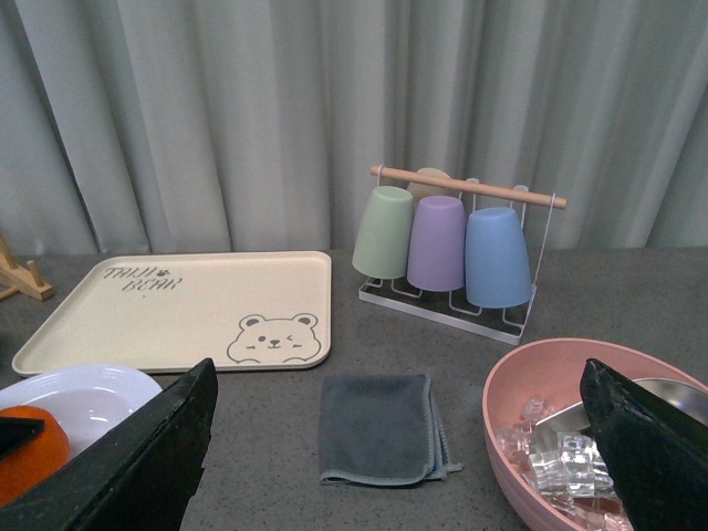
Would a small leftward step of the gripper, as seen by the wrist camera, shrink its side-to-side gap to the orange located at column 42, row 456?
Yes.

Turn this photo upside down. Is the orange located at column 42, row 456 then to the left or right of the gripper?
Right.

